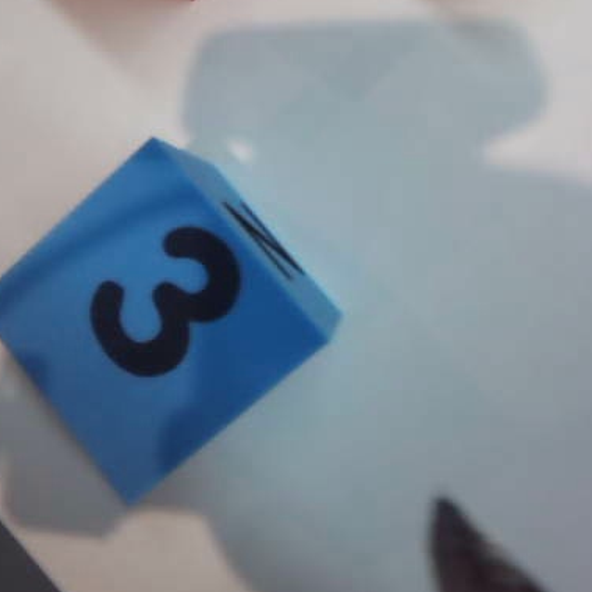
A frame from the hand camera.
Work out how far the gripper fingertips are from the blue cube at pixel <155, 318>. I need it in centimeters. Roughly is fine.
4

